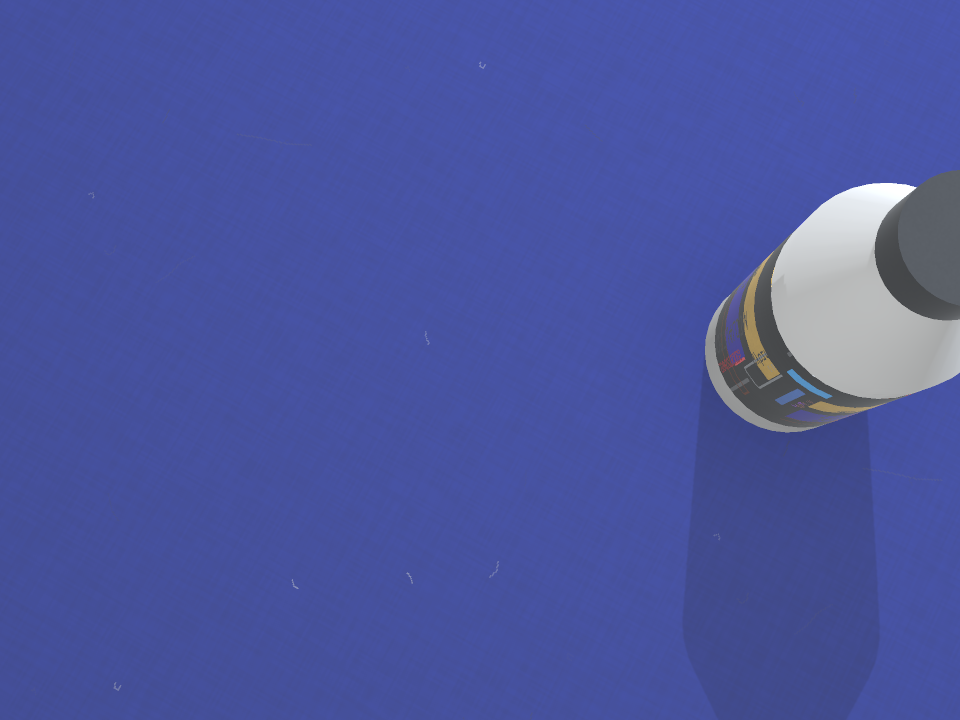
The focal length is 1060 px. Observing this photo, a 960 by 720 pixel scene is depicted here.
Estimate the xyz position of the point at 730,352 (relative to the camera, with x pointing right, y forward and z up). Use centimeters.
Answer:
(7.6, 32.1, 0.2)

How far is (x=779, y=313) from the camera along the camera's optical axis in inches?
10.64

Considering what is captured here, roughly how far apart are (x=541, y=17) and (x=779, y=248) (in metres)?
0.142

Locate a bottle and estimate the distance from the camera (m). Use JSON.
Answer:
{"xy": [845, 309], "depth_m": 0.247}

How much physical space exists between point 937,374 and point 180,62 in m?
0.267

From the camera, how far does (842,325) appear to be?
0.820 ft

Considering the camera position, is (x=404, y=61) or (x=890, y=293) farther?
(x=404, y=61)

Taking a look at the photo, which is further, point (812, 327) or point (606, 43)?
point (606, 43)

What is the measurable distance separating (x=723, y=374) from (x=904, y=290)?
11.1 cm

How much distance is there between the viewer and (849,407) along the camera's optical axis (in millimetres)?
288

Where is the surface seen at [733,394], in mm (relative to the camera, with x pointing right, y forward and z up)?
(81, 337, -11)

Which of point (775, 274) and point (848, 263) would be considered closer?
point (848, 263)

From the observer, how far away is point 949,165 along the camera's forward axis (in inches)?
14.42

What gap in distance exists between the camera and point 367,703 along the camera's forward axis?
33.3 centimetres

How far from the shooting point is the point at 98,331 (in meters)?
0.354

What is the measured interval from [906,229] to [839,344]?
0.039 m

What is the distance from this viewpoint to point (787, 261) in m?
0.264

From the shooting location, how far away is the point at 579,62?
372 millimetres
